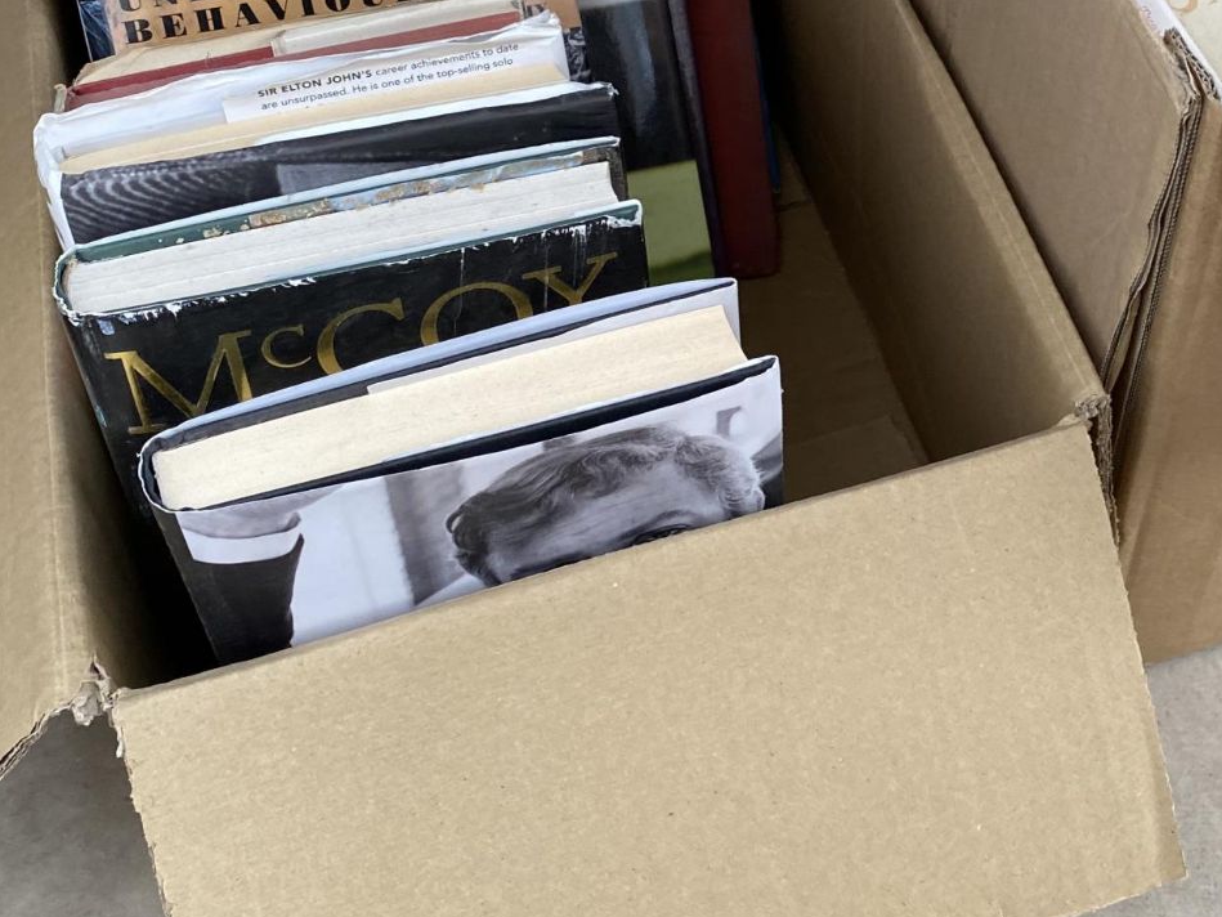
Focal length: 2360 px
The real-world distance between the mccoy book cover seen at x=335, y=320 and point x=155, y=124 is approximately 7.4 centimetres.
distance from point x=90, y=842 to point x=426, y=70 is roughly 27.1 centimetres
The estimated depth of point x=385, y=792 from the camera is 58.7 centimetres.
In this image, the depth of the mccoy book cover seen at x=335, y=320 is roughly 65.9 centimetres.
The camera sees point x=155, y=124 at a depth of 65.7 centimetres.
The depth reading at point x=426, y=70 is 67.2 centimetres.
